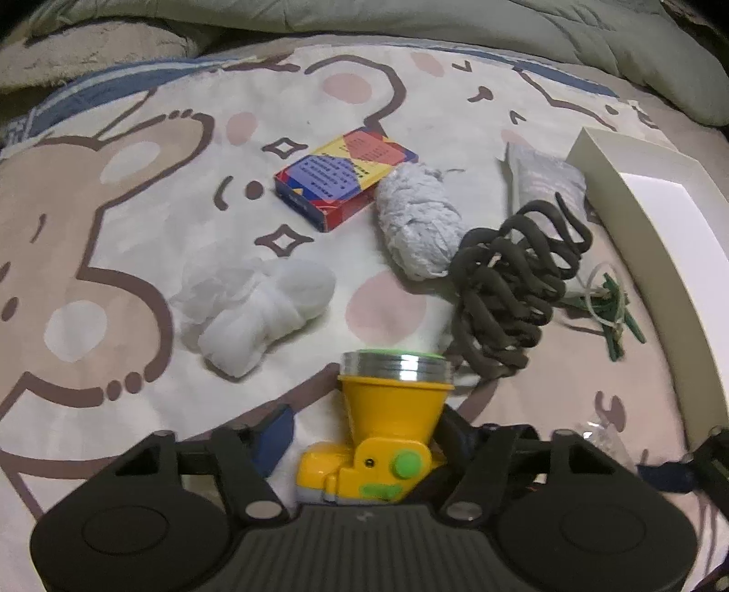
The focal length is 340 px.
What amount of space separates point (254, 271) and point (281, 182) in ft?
0.317

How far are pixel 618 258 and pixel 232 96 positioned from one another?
38.4 centimetres

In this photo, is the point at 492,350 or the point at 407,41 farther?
the point at 407,41

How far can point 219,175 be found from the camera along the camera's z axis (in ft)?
0.752

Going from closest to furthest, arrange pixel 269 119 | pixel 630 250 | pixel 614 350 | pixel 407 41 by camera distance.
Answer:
pixel 614 350 < pixel 630 250 < pixel 269 119 < pixel 407 41

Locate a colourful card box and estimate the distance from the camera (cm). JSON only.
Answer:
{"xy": [346, 178], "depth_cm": 21.4}

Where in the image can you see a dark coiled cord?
[515,286]

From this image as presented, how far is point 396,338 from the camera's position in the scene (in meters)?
0.183

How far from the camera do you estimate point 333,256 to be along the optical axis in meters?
0.205

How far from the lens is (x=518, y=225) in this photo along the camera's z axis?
0.140 meters

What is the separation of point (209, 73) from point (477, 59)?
12.10 inches

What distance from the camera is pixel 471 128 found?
0.262 meters

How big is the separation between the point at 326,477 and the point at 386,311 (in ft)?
0.329

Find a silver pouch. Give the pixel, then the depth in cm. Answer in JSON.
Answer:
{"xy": [541, 181], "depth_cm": 21.4}

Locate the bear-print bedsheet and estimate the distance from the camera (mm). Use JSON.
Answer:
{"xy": [114, 227], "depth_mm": 205}

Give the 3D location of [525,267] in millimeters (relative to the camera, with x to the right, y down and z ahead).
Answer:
(72, -29, 138)

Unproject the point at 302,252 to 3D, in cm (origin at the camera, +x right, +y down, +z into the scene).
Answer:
(-3.8, -4.9, 20.5)

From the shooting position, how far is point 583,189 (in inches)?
9.05

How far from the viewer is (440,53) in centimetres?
28.2

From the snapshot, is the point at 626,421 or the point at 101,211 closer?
the point at 626,421

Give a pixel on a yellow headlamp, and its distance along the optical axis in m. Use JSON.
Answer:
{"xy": [387, 428], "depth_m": 0.119}

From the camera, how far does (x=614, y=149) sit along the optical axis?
241 millimetres

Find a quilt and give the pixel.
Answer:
(455,27)
